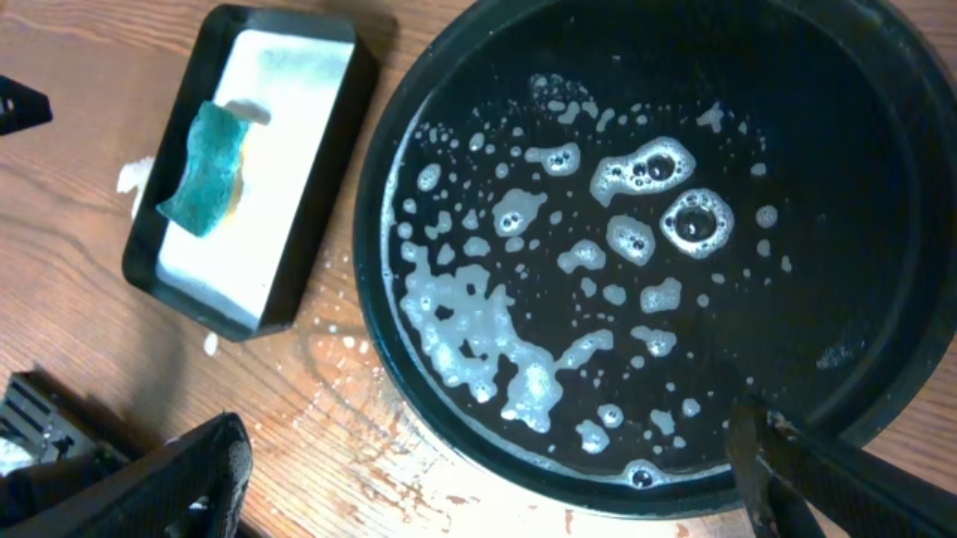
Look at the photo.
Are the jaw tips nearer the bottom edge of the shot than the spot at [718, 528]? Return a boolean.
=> False
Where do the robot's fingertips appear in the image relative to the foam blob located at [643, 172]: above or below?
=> Below
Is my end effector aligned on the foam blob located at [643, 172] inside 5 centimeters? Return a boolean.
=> False
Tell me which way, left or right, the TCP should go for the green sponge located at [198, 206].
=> Left
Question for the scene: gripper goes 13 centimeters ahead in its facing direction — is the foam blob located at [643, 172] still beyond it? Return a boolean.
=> True
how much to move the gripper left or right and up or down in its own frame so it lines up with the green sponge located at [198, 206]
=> Left: 24.5 centimeters, down: 5.7 centimeters
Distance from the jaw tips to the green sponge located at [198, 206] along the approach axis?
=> 33.4 centimeters
